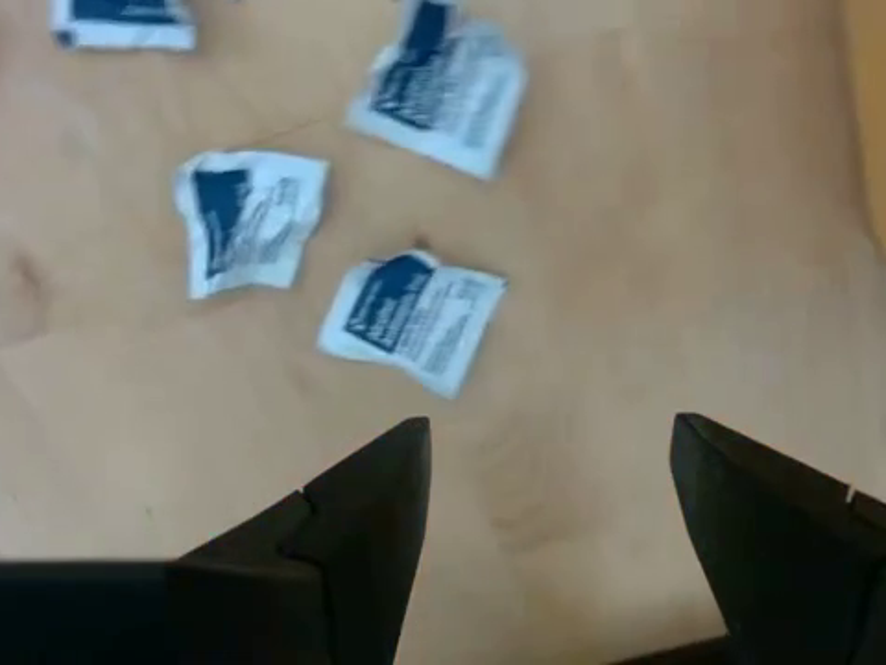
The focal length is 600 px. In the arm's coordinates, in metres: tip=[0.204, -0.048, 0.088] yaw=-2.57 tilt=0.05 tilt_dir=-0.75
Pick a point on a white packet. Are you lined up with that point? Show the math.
White packet: pixel (412, 307)
Where the gripper would land: (527, 308)
Error right in the image ≈ -0.038 m
Error up in the image ≈ 0.000 m
Image right, in the arm's axes = (cos(yaw), sin(yaw)) = (cos(-2.57), sin(-2.57)) = (-0.841, -0.541)
Image up, in the arm's axes = (-sin(yaw), cos(yaw)) = (0.541, -0.841)
Move = error right * image right + error up * image up = -0.038 * (-0.841, -0.541) + 0.000 * (0.541, -0.841) = (0.032, 0.021) m
Goal = tip + move = (0.204, -0.048) + (0.032, 0.021) = (0.236, -0.027) m
Distance to move = sqrt(0.032^2 + 0.021^2) = 0.038 m
Lined up (within 0.02 m)? 0.038 >= 0.02, so no
